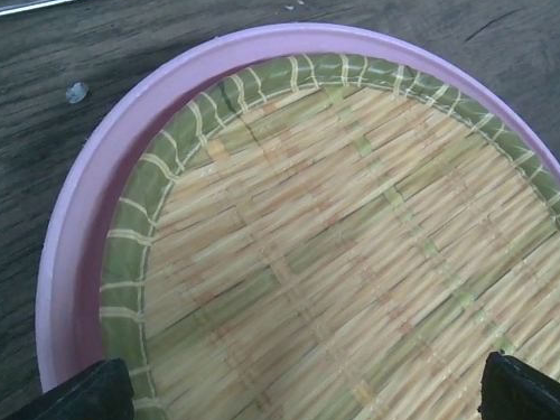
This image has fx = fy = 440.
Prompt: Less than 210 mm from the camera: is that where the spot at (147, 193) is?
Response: Yep

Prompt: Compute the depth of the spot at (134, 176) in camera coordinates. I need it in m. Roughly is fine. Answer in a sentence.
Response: The spot at (134, 176) lies at roughly 0.13 m from the camera.

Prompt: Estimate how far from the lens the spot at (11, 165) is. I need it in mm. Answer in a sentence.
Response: The distance from the camera to the spot at (11, 165) is 164 mm.

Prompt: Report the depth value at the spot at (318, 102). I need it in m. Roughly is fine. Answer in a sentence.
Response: The spot at (318, 102) lies at roughly 0.16 m from the camera.

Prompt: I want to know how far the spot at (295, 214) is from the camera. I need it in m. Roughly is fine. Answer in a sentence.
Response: From the viewpoint of this photo, the spot at (295, 214) is 0.15 m away.

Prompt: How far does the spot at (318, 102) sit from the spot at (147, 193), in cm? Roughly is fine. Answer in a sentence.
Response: The real-world distance between the spot at (147, 193) and the spot at (318, 102) is approximately 7 cm.

